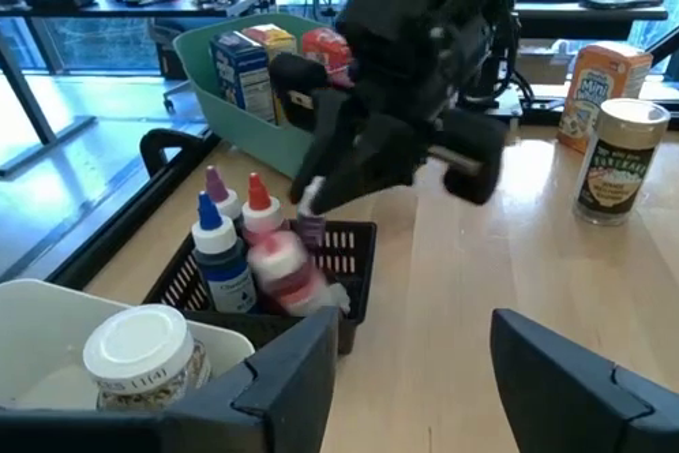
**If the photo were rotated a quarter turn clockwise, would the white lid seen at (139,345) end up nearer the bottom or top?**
top

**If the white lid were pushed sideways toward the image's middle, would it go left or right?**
right

